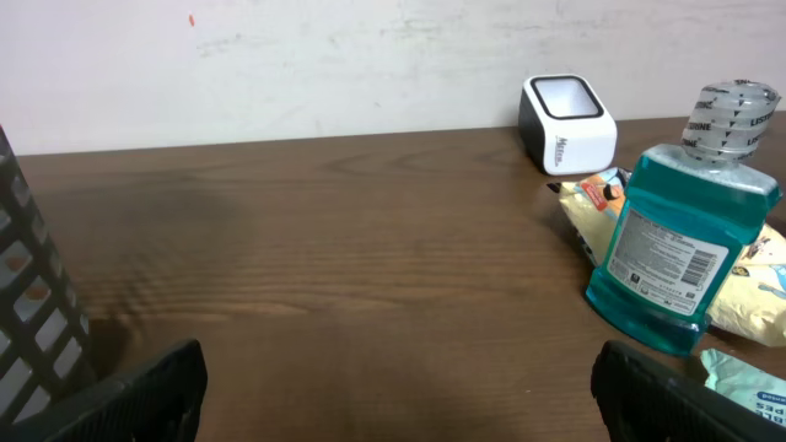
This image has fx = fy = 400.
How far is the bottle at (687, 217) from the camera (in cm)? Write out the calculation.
Real size ~ 17.1 cm
Edge pixels: (623, 330), (763, 84)
Size in the image = sqrt((763 - 623)**2 + (330 - 84)**2) = 283 px
Distance = focal length * real size / size in the image = 400 * 17.1 / 283 = 24.2 cm
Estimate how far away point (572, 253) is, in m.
0.36
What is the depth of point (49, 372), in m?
0.21
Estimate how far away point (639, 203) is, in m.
0.25
